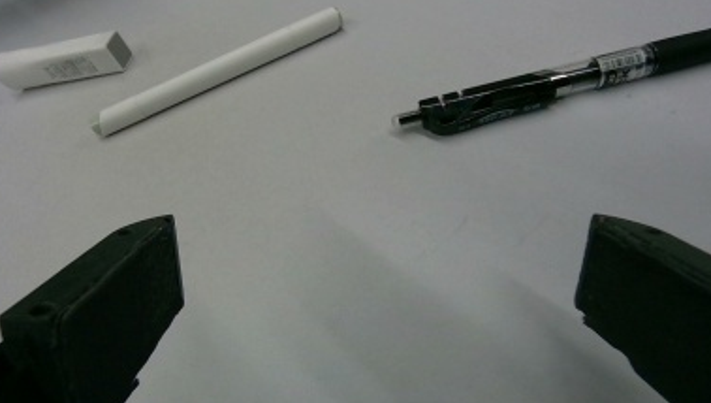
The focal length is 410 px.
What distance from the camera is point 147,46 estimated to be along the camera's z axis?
0.879 ft

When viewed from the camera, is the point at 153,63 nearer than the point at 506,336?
No

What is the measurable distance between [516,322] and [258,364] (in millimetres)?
77

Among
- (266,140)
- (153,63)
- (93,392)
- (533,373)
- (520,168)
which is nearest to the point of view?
(93,392)

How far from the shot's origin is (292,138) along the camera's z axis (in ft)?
0.597

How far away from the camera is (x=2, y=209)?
200 millimetres

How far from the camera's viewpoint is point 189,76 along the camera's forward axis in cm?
21.2

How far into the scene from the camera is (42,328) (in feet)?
0.173

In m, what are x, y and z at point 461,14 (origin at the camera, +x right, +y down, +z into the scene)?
(0.053, -0.094, 0.207)

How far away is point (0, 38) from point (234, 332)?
0.389 meters

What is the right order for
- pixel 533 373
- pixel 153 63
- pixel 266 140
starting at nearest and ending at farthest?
1. pixel 533 373
2. pixel 266 140
3. pixel 153 63

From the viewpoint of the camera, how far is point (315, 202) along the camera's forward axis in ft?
0.517

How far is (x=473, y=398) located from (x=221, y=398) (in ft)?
0.239

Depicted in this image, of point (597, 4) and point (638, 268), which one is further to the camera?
point (597, 4)

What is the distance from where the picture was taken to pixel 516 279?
0.123 meters

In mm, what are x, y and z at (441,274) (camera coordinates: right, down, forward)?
(27, 23, 130)

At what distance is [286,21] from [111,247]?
208mm

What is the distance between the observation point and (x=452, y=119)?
0.159 meters

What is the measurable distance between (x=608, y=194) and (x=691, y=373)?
7.8 cm

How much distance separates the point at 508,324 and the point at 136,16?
32.9 centimetres

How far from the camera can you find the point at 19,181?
21.1 cm

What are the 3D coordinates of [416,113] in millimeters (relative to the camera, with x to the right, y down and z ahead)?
(24, -35, 163)

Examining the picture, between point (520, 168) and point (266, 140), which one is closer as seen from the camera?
point (520, 168)
